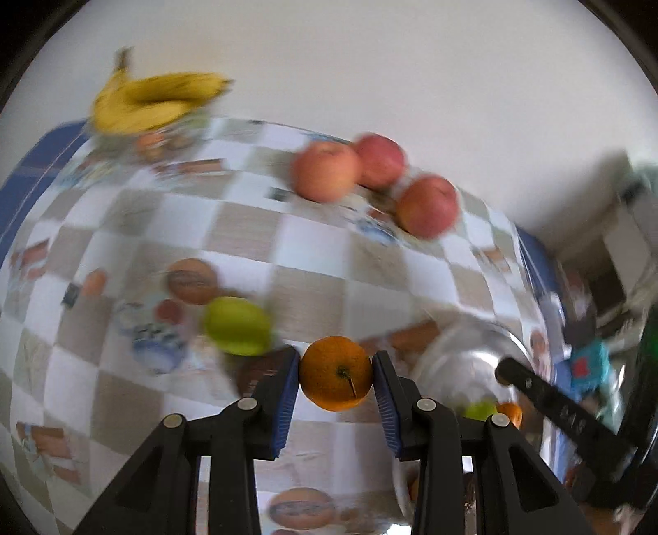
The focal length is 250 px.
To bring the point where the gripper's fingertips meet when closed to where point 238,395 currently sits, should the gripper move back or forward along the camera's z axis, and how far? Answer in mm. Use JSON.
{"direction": "forward", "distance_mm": 29}

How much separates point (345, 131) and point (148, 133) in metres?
0.270

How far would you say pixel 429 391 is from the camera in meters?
0.202

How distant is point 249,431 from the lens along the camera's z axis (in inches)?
2.60

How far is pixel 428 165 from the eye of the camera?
36.1 cm

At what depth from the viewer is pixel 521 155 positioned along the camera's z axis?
303 mm

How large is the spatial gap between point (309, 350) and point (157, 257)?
0.165 m

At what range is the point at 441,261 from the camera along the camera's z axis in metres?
0.276

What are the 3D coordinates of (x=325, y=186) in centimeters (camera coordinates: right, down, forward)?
(-0.8, -9.9, 22.9)

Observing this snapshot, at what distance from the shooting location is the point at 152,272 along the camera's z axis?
172 mm

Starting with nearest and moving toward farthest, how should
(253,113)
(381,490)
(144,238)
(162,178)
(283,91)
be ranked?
1. (381,490)
2. (144,238)
3. (162,178)
4. (283,91)
5. (253,113)

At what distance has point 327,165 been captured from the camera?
0.718ft

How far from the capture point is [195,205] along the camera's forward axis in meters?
0.208

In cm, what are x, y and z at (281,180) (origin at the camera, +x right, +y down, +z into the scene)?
(-5.9, -12.3, 26.2)

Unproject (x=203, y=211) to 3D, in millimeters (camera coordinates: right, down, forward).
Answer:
(-123, -74, 209)

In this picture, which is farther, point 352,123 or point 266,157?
point 352,123

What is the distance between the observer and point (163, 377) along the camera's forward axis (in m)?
0.145

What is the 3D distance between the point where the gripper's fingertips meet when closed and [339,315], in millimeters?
79

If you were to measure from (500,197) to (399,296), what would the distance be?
0.358m

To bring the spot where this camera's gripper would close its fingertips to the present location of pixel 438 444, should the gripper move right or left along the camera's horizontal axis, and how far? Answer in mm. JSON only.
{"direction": "right", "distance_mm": 29}

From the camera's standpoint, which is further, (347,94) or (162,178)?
(347,94)

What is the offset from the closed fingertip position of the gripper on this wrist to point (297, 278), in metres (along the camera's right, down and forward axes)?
(-0.030, -0.044, 0.078)

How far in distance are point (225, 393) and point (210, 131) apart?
329mm

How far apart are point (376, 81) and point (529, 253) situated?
0.420m

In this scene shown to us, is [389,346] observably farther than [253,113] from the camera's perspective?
No

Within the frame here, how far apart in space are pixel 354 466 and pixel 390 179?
0.972 ft

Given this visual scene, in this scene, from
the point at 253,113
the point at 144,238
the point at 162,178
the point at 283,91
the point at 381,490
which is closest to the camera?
the point at 381,490
